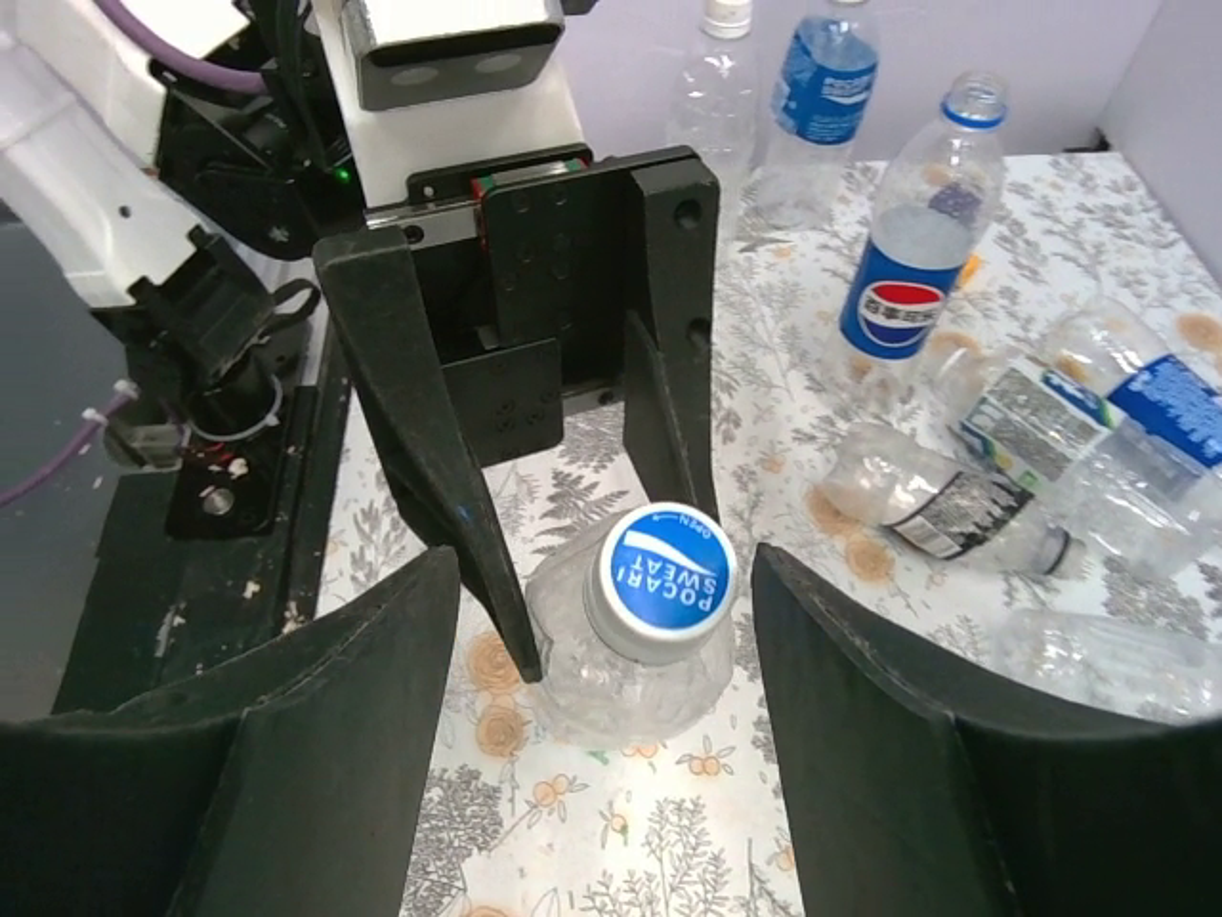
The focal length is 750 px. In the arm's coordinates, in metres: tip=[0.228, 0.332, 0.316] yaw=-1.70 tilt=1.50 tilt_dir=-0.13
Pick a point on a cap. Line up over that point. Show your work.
Cap: at (663, 577)
Spot straight below the gripper: (604, 567)
Error right in the image ≈ 0.012 m
Error up in the image ≈ -0.002 m
Image right, in the arm's axes = (cos(yaw), sin(yaw)) = (cos(-1.70), sin(-1.70)) = (-0.129, -0.992)
Image up, in the arm's axes = (-sin(yaw), cos(yaw)) = (0.992, -0.129)
Move = error right · image right + error up · image up = 0.012 · (-0.129, -0.992) + (-0.002) · (0.992, -0.129) = (-0.004, -0.012) m
Goal = tip + move = (0.228, 0.332) + (-0.004, -0.012) = (0.224, 0.320) m
Length of the move = √((-0.004)² + (-0.012)²) = 0.013 m
Lined up before the move (within 0.02 m)? 0.013 < 0.02, so yes
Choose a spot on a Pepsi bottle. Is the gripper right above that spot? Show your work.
Pepsi bottle: at (940, 191)
Spot straight below the gripper: (604, 567)
Error right in the image ≈ 0.174 m
Error up in the image ≈ 0.273 m
Image right, in the arm's axes = (cos(yaw), sin(yaw)) = (cos(-1.70), sin(-1.70)) = (-0.129, -0.992)
Image up, in the arm's axes = (-sin(yaw), cos(yaw)) = (0.992, -0.129)
Move = error right · image right + error up · image up = 0.174 · (-0.129, -0.992) + 0.273 · (0.992, -0.129) = (0.248, -0.208) m
Goal = tip + move = (0.228, 0.332) + (0.248, -0.208) = (0.476, 0.124) m
Length of the move = √(0.248² + (-0.208)²) = 0.324 m
Lined up (within 0.02 m)? 0.324 ≥ 0.02, so no
